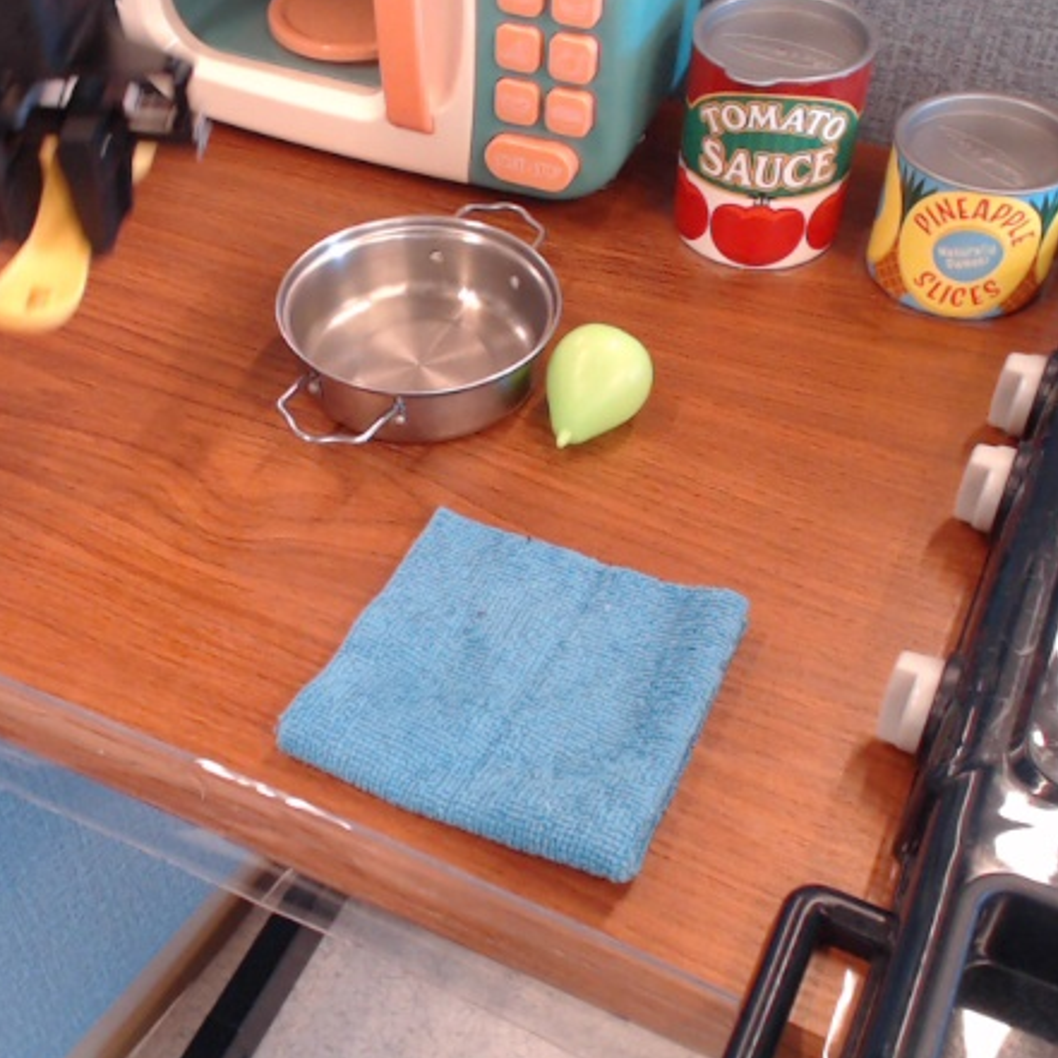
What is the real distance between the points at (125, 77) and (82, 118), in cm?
2.0
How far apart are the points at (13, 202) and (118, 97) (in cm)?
5.2
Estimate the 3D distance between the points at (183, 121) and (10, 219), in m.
0.07
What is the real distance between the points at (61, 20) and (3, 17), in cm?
1.6
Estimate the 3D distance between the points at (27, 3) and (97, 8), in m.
0.04
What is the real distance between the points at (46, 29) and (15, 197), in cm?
6.5
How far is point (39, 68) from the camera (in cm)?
42.2
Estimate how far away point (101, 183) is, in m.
0.45
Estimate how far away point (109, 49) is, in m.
0.43
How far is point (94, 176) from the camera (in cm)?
44.4
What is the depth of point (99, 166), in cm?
44.1
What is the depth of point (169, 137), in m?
0.44
